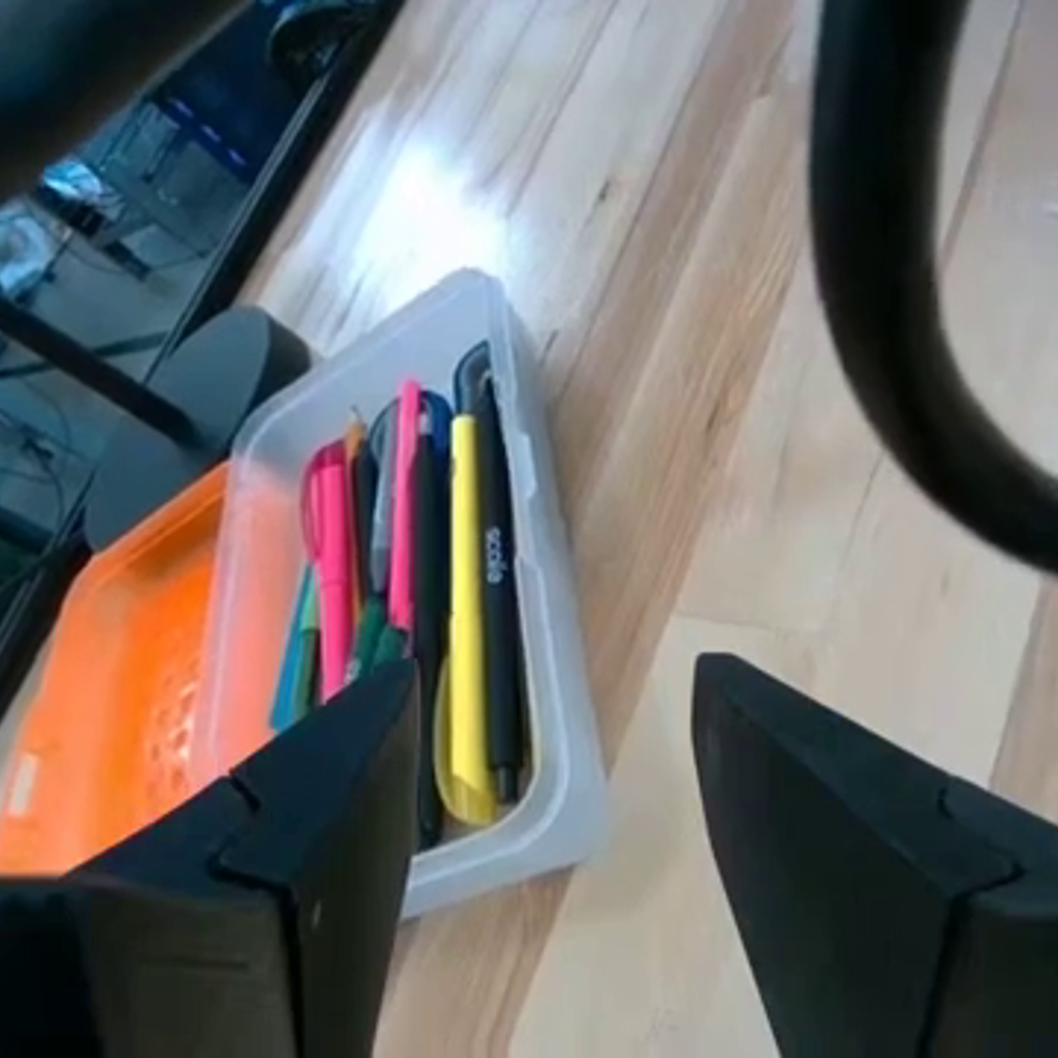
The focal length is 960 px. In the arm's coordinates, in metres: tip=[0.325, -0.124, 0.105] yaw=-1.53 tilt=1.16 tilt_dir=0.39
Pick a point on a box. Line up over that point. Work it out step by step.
Box: at (548, 833)
Spot straight below the gripper: (912, 945)
Gap right in the picture: about -0.064 m
Gap up in the picture: about 0.031 m
Picture right, in the arm's axes = (cos(yaw), sin(yaw)) = (cos(-1.53), sin(-1.53)) = (0.041, -0.999)
Picture up, in the arm's axes = (-sin(yaw), cos(yaw)) = (0.999, 0.041)
Move = gap right * picture right + gap up * picture up = -0.064 * (0.041, -0.999) + 0.031 * (0.999, 0.041) = (0.028, 0.065) m
Target = tip + move = (0.325, -0.124) + (0.028, 0.065) = (0.353, -0.059) m
Distance to move = sqrt(0.028^2 + 0.065^2) = 0.071 m
Lined up before moving (within 0.02 m)? 0.071 >= 0.02, so no
